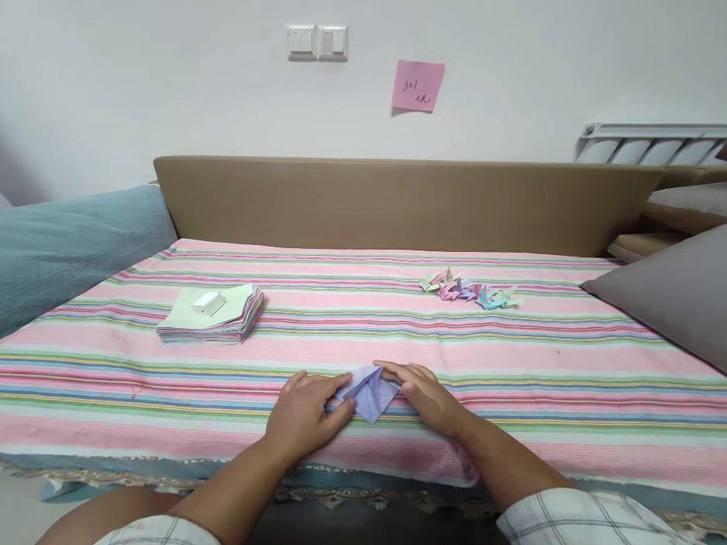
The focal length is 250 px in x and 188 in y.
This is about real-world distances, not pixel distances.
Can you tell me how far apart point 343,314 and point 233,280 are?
32.1 centimetres

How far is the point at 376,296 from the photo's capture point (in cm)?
59.1

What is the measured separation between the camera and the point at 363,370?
1.253ft

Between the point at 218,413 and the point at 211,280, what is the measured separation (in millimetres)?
420

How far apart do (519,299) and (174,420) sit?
2.159ft

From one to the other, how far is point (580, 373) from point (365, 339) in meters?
0.342

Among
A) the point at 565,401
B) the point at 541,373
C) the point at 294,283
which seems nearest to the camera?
the point at 565,401

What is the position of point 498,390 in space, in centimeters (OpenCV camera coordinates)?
(20.0, 23.3, 37.8)

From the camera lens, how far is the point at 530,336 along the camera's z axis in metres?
0.470

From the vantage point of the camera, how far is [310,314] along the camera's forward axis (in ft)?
1.684

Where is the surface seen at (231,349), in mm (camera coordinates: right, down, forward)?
(-229, 176, 413)

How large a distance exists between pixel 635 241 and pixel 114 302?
4.496 ft

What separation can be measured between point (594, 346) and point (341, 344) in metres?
0.441

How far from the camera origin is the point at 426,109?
2.559 ft

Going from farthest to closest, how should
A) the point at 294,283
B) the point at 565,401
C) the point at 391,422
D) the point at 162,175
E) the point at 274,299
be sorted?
the point at 162,175
the point at 294,283
the point at 274,299
the point at 565,401
the point at 391,422

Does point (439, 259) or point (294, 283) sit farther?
point (439, 259)

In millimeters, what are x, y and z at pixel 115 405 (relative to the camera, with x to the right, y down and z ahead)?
(-337, 239, 316)

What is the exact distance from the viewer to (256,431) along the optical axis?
0.306 m

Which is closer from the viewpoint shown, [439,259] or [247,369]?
[247,369]

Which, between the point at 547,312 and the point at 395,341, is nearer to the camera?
the point at 395,341

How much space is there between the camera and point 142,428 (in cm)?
30.5

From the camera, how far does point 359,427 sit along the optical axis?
31.3 centimetres

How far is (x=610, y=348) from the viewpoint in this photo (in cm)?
45.3
